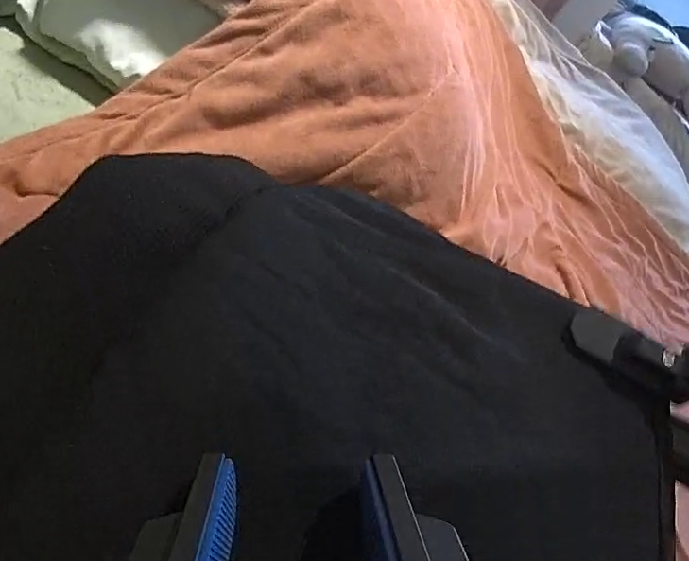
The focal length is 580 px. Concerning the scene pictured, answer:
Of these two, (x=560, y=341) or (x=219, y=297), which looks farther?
(x=560, y=341)

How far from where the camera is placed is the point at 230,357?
15.1 centimetres

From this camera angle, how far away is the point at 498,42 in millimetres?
772

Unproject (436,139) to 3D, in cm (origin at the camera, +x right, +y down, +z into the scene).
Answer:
(7.2, -10.9, 44.3)

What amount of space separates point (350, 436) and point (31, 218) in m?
0.223

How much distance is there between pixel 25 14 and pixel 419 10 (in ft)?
1.071

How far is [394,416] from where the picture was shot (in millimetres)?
163

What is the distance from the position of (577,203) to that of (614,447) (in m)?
0.673

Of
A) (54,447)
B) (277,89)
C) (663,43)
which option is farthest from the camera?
(663,43)

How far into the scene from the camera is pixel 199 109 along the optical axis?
360 mm

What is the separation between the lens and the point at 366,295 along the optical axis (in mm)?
192

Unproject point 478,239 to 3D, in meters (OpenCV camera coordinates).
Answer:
(0.112, -0.034, 0.480)

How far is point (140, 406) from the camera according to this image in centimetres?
13.2

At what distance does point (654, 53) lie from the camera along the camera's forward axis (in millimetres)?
1406

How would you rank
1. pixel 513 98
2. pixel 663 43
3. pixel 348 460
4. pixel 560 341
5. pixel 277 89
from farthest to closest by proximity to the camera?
pixel 663 43
pixel 513 98
pixel 277 89
pixel 560 341
pixel 348 460

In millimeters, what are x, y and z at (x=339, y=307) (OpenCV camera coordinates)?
(-1, 9, 183)

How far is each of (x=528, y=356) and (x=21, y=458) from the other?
0.581ft

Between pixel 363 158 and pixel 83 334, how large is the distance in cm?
29.1

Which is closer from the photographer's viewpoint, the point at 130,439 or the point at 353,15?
the point at 130,439

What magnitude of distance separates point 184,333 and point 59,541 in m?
0.065

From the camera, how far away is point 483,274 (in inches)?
9.44

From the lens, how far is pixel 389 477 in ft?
0.355

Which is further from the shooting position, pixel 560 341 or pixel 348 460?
pixel 560 341
